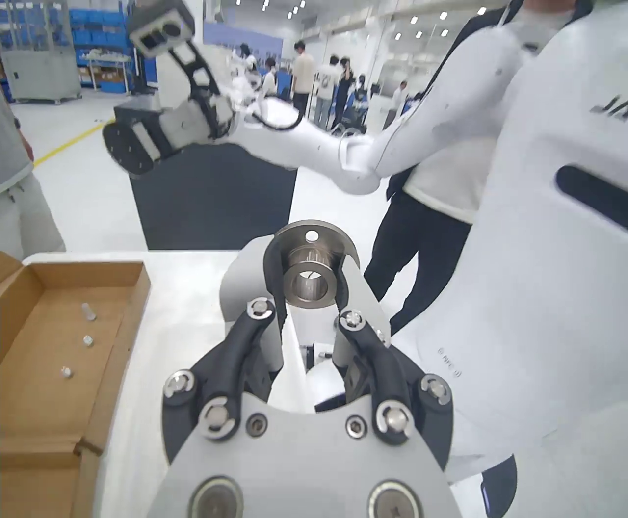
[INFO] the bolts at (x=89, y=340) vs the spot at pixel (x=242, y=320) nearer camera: The spot at pixel (x=242, y=320).
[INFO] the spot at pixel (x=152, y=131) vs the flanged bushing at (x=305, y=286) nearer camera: The flanged bushing at (x=305, y=286).
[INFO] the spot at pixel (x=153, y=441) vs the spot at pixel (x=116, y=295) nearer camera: The spot at pixel (x=153, y=441).
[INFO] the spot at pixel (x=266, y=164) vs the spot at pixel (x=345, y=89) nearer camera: The spot at pixel (x=266, y=164).
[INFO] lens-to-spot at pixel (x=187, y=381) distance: 7.1 cm.
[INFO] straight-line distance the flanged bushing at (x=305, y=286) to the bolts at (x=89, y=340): 46.3 cm.
